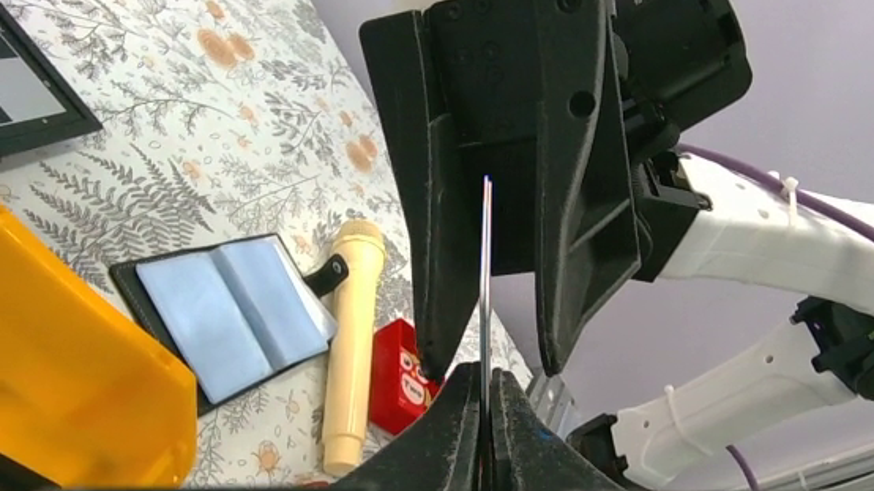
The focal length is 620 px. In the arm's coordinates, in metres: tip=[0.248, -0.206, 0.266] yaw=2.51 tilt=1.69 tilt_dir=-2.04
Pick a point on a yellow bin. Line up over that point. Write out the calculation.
Yellow bin: pixel (97, 398)
Where the gripper would land: below the image
Offset right in the image ≈ -0.020 m
Offset up in the image ≈ 0.095 m
Image right, in the arm's axes = (cos(yaw), sin(yaw)) = (cos(2.51), sin(2.51)) = (-0.807, 0.590)
Image up, in the arm's axes = (-sin(yaw), cos(yaw)) = (-0.590, -0.807)
Move = offset right × image right + offset up × image up = -0.020 × (-0.807, 0.590) + 0.095 × (-0.590, -0.807) = (-0.040, -0.088) m
Goal = tip + move = (0.248, -0.206) + (-0.040, -0.088) = (0.208, -0.294) m
Distance to move = √((-0.040)² + (-0.088)²) = 0.097 m
Lined up already (within 0.02 m)? 0.097 ≥ 0.02, so no
